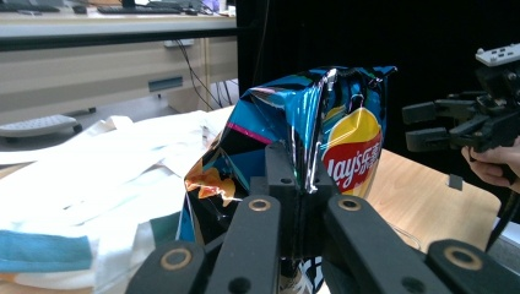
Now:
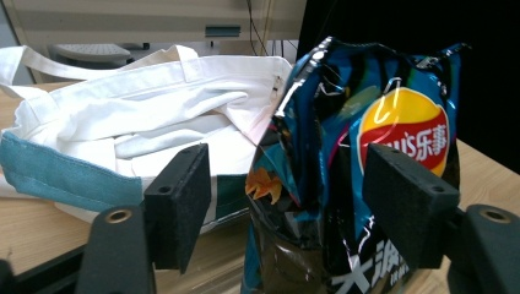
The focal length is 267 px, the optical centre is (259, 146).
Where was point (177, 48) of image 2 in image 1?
[112, 119]
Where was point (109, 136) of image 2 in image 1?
[60, 209]
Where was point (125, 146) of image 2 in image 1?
[77, 214]
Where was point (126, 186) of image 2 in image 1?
[76, 245]
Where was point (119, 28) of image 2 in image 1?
[61, 99]
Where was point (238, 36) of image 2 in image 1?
[182, 85]
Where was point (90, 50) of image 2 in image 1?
[32, 125]
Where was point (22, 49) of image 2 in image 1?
out of view
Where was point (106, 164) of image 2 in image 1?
[60, 234]
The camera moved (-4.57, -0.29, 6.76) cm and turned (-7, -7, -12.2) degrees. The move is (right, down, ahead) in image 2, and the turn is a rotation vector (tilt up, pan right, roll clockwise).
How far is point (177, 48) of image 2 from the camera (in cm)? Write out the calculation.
Same point in image 1: (112, 119)
Lens distortion: small
Corrected for the turn = (112, 119) rotated by (7, 7, 12.2) degrees = (161, 62)
Shift in x = 161 - 177 = -16 px
Pixels from centre = 161 - 259 = -98 px
Depth = (focal length * move right - pixels from centre * move ahead) / shift = (267 * (-4.57) - (-98) * 6.76) / (-16) = (-1220.19 - (-662.48)) / (-16) = -557.71 / (-16) = 34.9 cm
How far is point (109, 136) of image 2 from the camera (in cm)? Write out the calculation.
Same point in image 1: (60, 209)
Lens distortion: small
Corrected for the turn = (60, 209) rotated by (7, 7, 12.2) degrees = (104, 136)
Shift in x = 104 - 109 = -5 px, too small to triangulate
Estimated depth ≈ 30.2 cm
